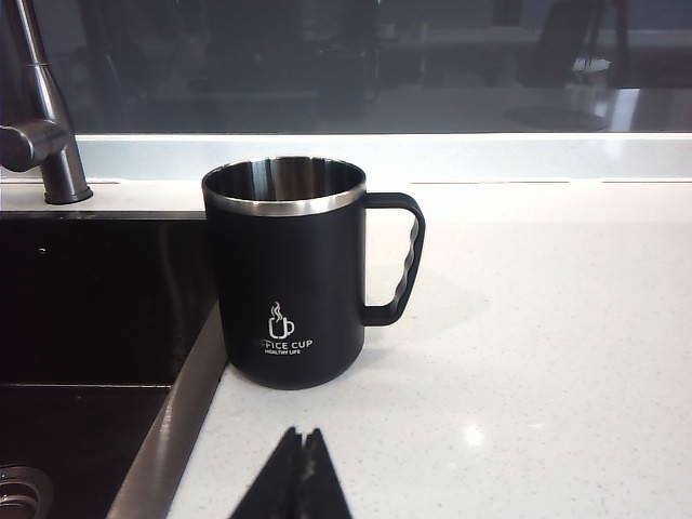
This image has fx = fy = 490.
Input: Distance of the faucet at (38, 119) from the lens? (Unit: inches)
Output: 20 inches
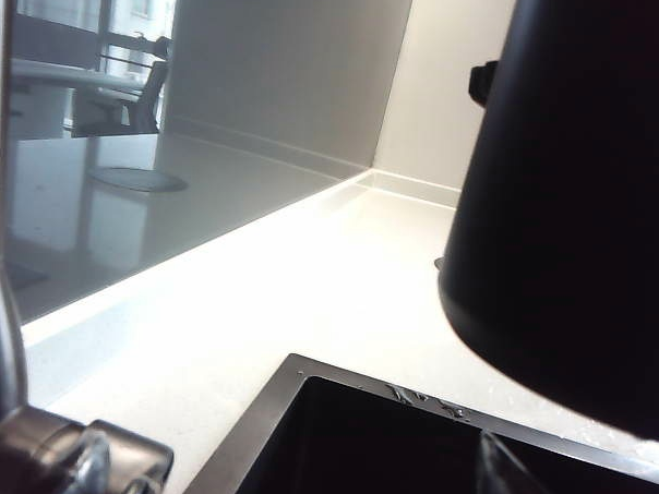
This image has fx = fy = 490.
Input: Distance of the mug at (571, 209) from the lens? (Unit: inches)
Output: 4 inches
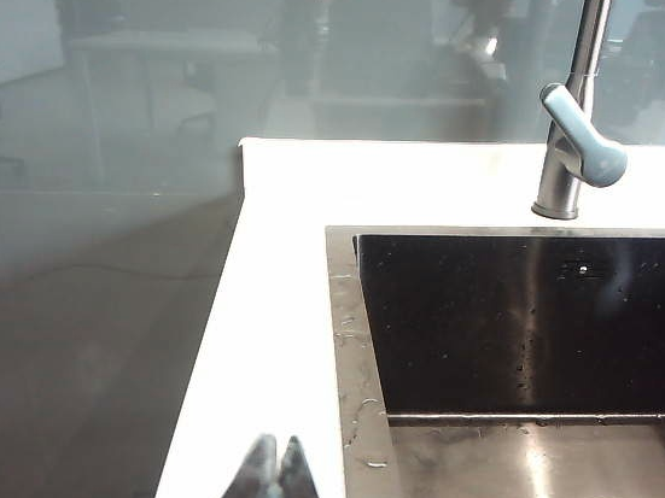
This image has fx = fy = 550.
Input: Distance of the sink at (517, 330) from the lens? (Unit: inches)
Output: 21 inches
